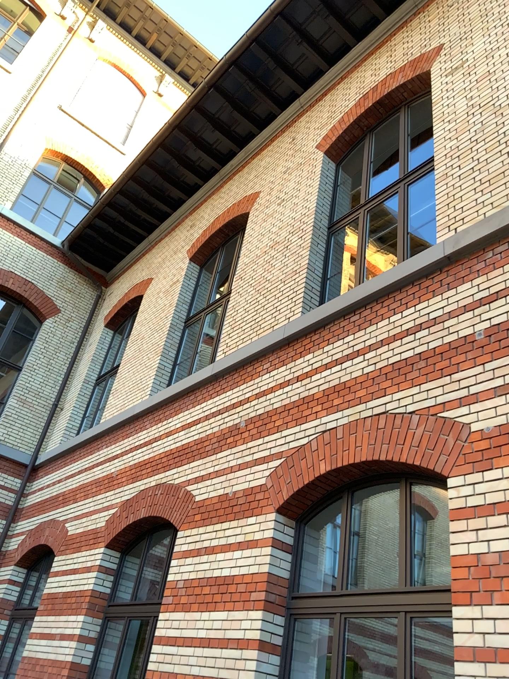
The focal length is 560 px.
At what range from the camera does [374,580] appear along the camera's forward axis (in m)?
4.22

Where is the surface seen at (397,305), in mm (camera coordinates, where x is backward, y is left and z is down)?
(-4934, -1262, -242)

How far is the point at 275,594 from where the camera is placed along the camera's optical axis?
178 inches

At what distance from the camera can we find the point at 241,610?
481cm

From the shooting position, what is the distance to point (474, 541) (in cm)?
335

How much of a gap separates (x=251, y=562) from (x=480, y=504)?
219cm

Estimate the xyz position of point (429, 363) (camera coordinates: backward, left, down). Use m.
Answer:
(-4.36, -1.36, 0.24)

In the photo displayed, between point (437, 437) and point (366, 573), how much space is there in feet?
4.04

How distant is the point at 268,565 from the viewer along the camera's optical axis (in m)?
4.64

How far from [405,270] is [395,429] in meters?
1.46

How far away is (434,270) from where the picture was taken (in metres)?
4.83

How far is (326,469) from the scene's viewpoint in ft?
15.3

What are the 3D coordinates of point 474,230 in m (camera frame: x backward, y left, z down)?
(-4.47, -1.76, -0.81)

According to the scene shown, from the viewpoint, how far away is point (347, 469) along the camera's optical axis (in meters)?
4.55

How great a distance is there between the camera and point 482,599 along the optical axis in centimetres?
313
